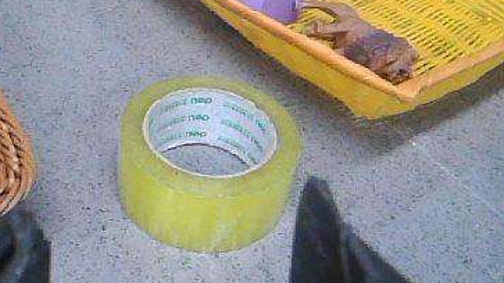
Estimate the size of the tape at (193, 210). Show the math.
Physical size ≈ 10.1 cm
Edge pixels: (120, 156), (294, 171)
Apparent size = √((294 - 120)² + (171 - 156)²) = 175 px
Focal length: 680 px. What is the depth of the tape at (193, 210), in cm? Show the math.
Distance from the camera = focal length × physical size / apparent size = 680 × 10.1 / 175 = 39.2 cm
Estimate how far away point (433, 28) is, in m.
0.604
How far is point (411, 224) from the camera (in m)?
0.432
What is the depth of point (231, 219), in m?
0.384
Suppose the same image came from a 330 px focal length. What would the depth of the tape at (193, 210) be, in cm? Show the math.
Distance from the camera = focal length × physical size / apparent size = 330 × 10.1 / 175 = 19.0 cm
